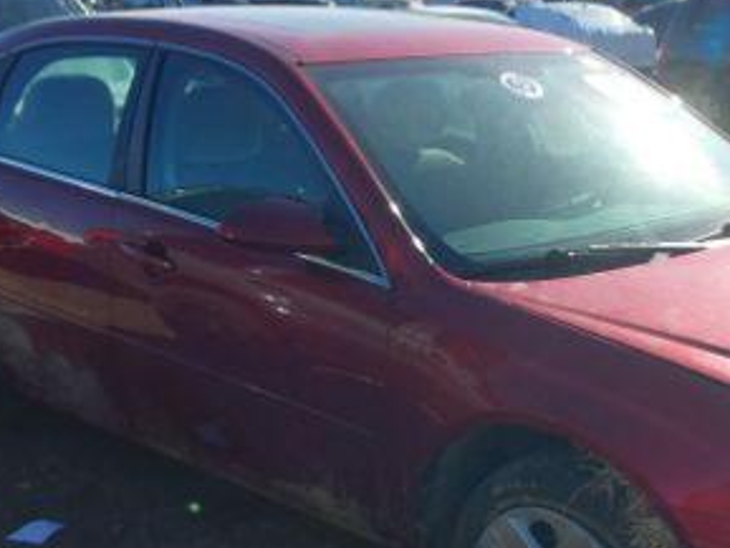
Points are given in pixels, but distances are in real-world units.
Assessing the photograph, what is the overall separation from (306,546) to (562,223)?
4.62 feet

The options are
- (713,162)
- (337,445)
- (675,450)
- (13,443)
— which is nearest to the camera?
(675,450)

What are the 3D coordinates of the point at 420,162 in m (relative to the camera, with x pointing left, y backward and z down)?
(-0.16, -3.50, -0.31)

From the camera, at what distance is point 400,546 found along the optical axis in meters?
3.40

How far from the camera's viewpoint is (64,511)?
175 inches

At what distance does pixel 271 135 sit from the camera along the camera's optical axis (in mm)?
3714

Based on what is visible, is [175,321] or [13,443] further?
[13,443]

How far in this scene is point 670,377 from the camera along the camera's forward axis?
270 cm

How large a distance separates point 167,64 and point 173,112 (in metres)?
0.17

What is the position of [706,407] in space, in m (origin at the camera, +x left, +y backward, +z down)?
(-0.74, -2.62, 0.29)

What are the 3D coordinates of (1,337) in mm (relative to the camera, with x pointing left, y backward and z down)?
(1341, -4824, 246)

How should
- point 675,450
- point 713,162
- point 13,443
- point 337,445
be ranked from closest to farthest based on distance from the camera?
point 675,450 → point 337,445 → point 713,162 → point 13,443

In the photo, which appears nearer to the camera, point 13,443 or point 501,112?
point 501,112

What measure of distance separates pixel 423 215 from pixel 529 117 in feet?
2.28

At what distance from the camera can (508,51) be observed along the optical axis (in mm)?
4129

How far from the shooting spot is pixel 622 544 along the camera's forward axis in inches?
107

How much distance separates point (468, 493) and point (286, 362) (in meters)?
0.66

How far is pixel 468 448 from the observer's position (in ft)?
10.2

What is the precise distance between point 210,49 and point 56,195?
0.80m

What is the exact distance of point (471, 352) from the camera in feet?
9.89

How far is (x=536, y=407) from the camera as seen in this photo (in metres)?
2.86

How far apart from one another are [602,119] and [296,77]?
100 centimetres

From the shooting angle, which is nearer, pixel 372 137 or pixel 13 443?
pixel 372 137
